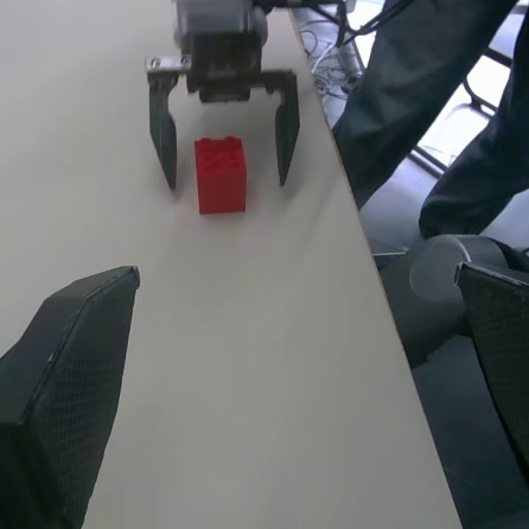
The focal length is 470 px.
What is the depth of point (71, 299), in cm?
7.6
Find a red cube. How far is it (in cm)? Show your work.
Location: (221, 166)
Opposite edges: (219, 140), (224, 212)
Span in the image = sqrt((224 - 219)**2 + (212 - 140)**2) = 72 px
Real span ~ 4.7 cm
Depth = focal length * real span / span in the image = 470 * 4.7 / 72 = 30.7 cm
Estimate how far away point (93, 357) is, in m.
0.073
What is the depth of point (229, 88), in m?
0.291
